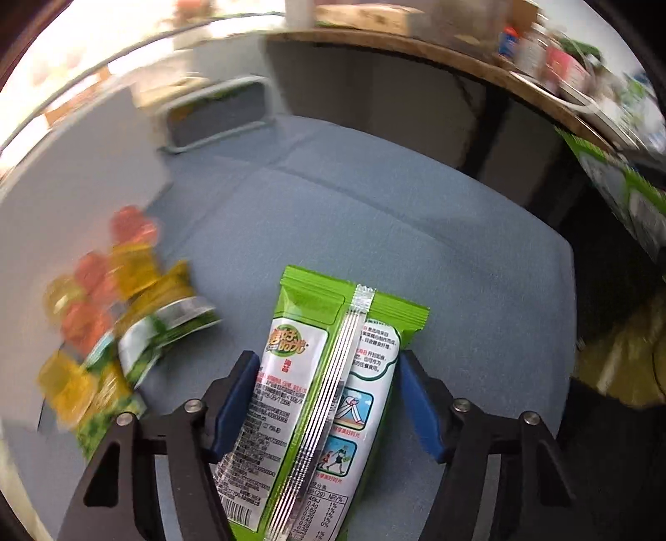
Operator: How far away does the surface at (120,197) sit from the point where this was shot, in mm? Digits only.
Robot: 164
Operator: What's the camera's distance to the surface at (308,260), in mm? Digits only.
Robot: 175
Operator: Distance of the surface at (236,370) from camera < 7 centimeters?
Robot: no
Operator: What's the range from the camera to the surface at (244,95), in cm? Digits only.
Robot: 20.6
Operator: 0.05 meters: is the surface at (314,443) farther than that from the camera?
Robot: yes
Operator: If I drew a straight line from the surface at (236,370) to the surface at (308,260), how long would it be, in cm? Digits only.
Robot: 9.8
